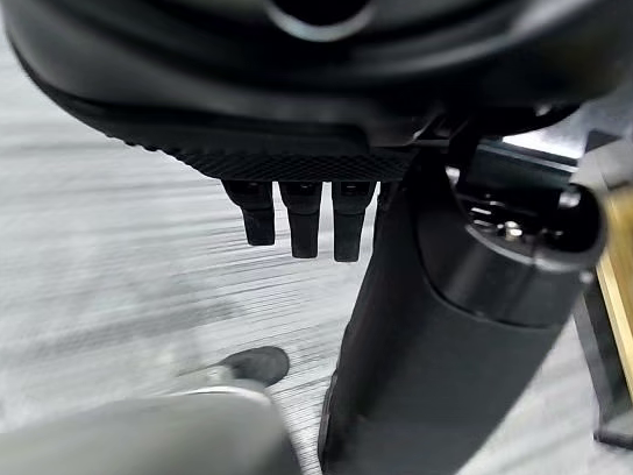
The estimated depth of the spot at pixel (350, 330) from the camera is 3.2 in.
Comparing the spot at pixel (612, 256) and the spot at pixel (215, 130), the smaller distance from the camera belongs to the spot at pixel (215, 130).
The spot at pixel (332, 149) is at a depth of 2.7 in.
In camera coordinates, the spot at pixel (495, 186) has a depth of 2.4 in.
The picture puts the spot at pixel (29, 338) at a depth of 20.2 in.
